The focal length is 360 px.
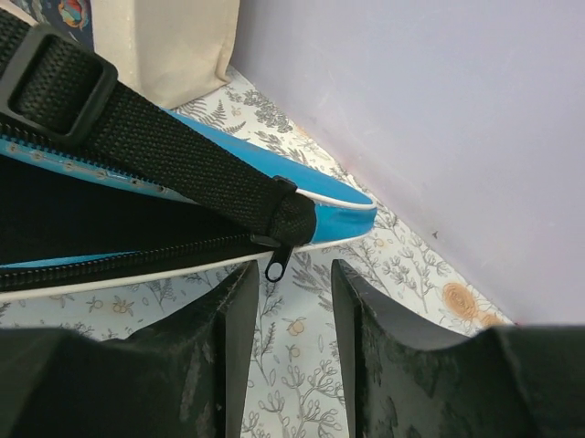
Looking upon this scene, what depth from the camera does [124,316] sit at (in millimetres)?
247

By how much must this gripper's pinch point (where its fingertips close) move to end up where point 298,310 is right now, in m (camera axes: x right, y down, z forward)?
(0.004, 0.052, 0.143)

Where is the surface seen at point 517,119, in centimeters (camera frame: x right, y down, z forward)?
(18.2, -8.5, 29.1)

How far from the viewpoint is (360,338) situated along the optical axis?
84 millimetres

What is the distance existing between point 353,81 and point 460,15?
0.388 feet

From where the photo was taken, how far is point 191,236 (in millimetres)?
146

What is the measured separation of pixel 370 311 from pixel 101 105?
0.09 metres

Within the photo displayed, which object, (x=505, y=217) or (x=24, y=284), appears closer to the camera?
(x=24, y=284)

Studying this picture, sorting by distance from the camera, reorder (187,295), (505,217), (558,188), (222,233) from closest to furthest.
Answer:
(222,233), (187,295), (558,188), (505,217)

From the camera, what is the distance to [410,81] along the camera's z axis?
33.6 centimetres

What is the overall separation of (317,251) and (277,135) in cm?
15.7

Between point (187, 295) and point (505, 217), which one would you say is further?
point (505, 217)

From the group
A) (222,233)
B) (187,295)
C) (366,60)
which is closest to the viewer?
(222,233)

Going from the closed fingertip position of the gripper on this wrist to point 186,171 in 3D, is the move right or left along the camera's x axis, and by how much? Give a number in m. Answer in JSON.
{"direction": "left", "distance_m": 0.033}

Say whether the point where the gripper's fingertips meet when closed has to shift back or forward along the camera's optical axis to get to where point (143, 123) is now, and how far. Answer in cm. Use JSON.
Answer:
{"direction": "back", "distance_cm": 4.9}

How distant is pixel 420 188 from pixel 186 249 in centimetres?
30.3

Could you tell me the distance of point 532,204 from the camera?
0.31 m

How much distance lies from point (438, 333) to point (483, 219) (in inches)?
12.53

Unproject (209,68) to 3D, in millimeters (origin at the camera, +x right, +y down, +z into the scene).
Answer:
(-98, -174, 402)

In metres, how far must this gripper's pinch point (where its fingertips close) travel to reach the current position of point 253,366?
0.14

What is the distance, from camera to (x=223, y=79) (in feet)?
1.42

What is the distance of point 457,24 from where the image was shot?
0.29 metres

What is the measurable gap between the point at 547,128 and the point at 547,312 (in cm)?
18.2

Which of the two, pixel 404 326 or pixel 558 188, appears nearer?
pixel 404 326

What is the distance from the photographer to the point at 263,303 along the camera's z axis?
0.29 metres

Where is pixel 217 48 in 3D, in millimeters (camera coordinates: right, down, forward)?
(-88, -195, 398)

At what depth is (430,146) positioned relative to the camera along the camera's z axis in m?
0.35
